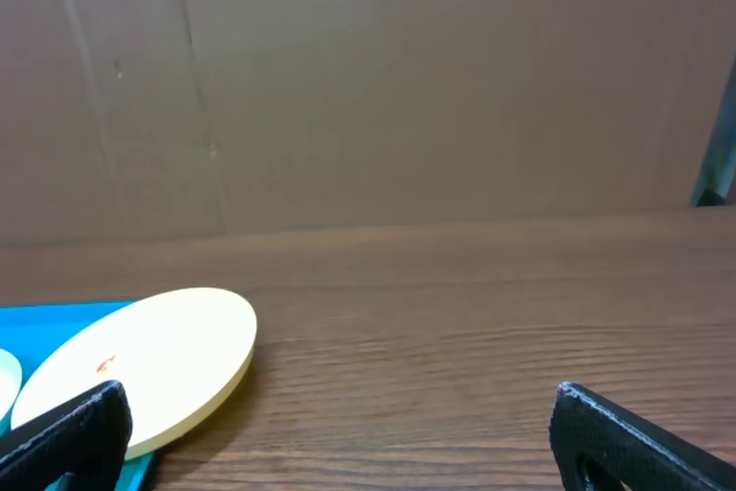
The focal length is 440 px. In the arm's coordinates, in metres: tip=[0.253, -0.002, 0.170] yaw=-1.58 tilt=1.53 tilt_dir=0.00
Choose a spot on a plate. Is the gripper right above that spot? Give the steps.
Plate: at (171, 345)
Going straight down, the gripper lands: below the picture
Gap right in the picture ≈ -0.163 m
Gap up in the picture ≈ 0.240 m
Picture right, in the arm's axes = (cos(yaw), sin(yaw)) = (cos(-1.58), sin(-1.58)) = (-0.009, -1.000)
Picture up, in the arm's axes = (-sin(yaw), cos(yaw)) = (1.000, -0.009)
Move = gap right × picture right + gap up × picture up = -0.163 × (-0.009, -1.000) + 0.240 × (1.000, -0.009) = (0.241, 0.161) m
Goal = tip + move = (0.253, -0.002) + (0.241, 0.161) = (0.494, 0.159) m
Length of the move = √(0.241² + 0.161²) = 0.290 m
Lined up (within 0.02 m)? 0.290 ≥ 0.02, so no
